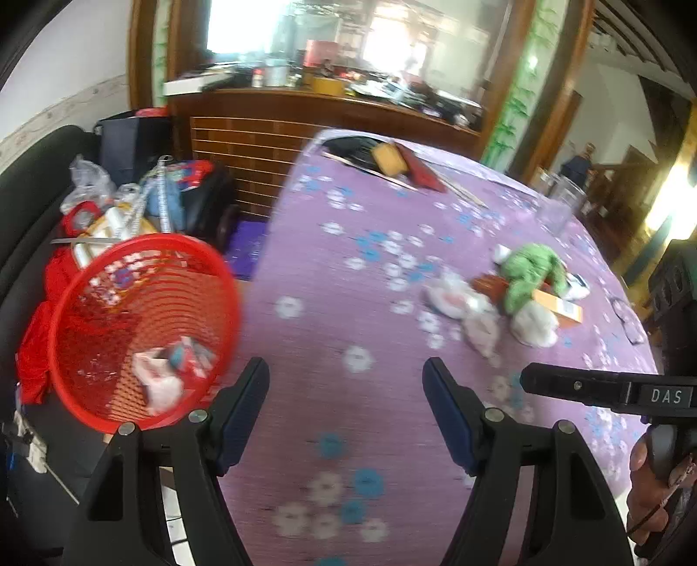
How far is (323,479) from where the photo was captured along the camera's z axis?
0.16 m

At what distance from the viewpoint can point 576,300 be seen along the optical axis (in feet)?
1.22

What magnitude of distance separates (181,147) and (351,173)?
3.038 feet

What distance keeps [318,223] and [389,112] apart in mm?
626

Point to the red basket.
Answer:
[144,331]

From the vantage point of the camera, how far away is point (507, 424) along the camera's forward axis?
0.07 m

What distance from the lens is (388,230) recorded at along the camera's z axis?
0.37m

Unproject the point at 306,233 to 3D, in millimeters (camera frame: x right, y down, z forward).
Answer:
(-51, -73, 329)

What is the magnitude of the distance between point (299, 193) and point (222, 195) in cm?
65.3

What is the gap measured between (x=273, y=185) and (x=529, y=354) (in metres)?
0.99

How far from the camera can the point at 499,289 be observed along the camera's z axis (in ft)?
0.98

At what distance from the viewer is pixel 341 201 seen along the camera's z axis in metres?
0.39

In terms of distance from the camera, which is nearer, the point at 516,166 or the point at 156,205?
the point at 156,205

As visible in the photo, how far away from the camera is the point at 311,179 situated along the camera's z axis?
423 millimetres

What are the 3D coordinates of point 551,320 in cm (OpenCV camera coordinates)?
(25.6, 3.6, 26.2)

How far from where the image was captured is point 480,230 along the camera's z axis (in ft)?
1.41

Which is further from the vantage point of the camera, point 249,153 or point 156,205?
point 249,153

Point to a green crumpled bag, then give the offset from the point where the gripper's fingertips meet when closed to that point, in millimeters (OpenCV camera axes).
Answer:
[529, 272], offset (257, -61, 181)

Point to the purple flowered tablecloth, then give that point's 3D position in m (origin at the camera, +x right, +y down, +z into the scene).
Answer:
(349, 270), at (0.003, -0.024, 0.305)

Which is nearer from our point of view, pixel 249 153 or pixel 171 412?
pixel 171 412
